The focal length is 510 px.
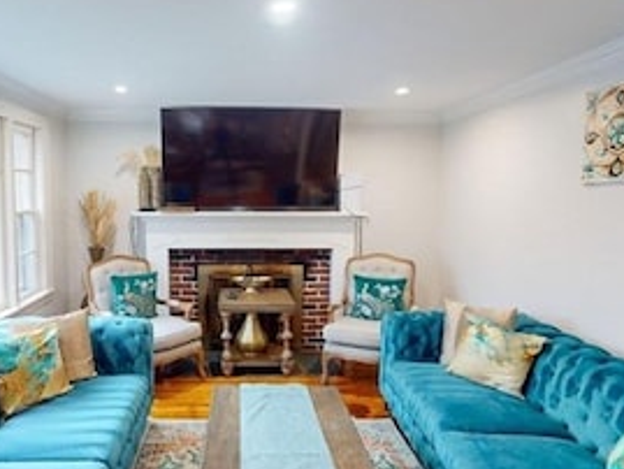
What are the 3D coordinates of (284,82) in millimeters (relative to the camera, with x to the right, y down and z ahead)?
(-230, -1048, 3528)

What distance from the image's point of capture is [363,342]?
159 inches

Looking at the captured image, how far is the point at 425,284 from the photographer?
5272 millimetres

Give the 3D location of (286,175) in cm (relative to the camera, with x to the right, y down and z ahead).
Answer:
(-28, -53, 460)

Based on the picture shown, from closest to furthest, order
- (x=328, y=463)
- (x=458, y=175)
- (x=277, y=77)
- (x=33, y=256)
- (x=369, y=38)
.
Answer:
1. (x=328, y=463)
2. (x=369, y=38)
3. (x=277, y=77)
4. (x=33, y=256)
5. (x=458, y=175)

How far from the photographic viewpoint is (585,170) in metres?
3.18

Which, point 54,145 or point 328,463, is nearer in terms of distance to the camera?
point 328,463

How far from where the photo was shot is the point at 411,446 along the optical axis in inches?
118

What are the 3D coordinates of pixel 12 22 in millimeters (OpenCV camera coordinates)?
(-1365, -958, 2136)

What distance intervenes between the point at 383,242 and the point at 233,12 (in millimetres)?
3337

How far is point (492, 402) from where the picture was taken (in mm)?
2748

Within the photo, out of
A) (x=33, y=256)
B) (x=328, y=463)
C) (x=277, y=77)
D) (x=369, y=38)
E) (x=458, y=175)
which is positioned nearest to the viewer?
(x=328, y=463)

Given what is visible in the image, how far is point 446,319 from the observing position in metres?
3.40

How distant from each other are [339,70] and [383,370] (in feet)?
6.41

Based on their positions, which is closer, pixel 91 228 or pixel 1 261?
pixel 1 261

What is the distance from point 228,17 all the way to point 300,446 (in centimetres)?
189

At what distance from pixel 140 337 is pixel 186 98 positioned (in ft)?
6.65

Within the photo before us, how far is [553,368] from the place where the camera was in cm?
280

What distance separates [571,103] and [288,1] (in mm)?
2102

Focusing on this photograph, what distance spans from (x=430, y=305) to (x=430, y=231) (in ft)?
2.41

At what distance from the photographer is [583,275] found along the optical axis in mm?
3219

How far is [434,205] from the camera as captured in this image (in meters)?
5.23
